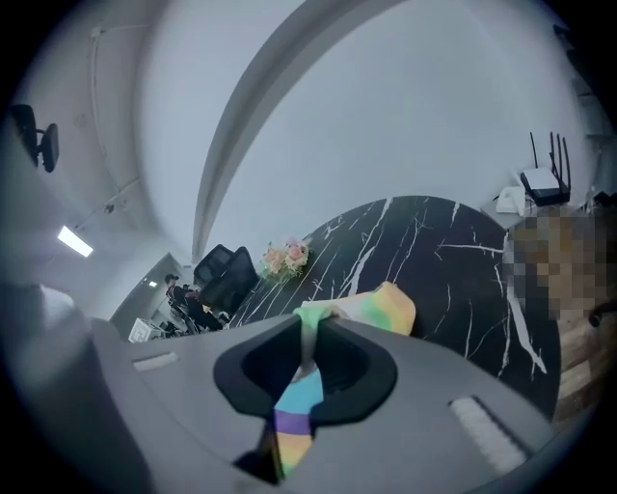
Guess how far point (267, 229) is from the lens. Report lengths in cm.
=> 118.7 centimetres.
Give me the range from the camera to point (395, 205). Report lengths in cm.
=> 33.3 centimetres.
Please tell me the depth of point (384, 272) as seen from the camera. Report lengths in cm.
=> 21.5 centimetres.
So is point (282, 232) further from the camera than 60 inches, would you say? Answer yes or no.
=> No.
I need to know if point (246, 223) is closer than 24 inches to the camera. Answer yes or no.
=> No.
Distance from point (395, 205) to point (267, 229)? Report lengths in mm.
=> 1036 millimetres.
